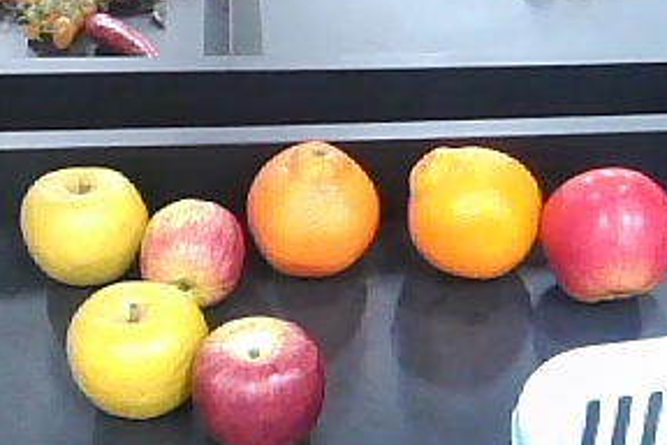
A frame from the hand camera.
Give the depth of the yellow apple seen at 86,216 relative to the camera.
About 74.6 cm

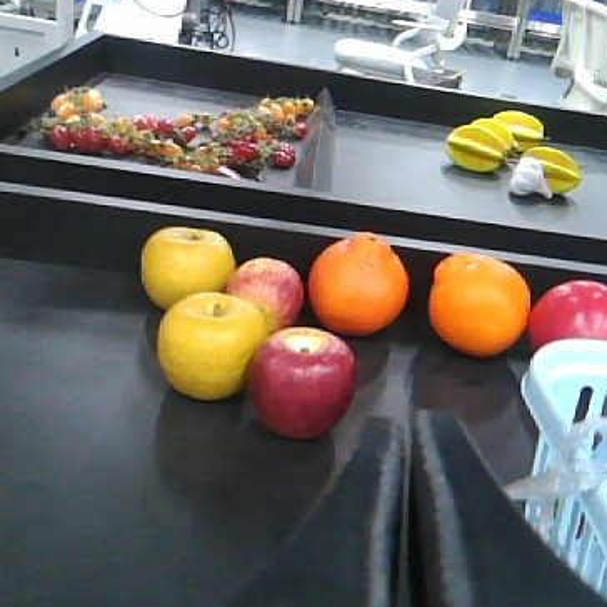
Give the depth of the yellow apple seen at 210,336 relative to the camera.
About 59.9 cm

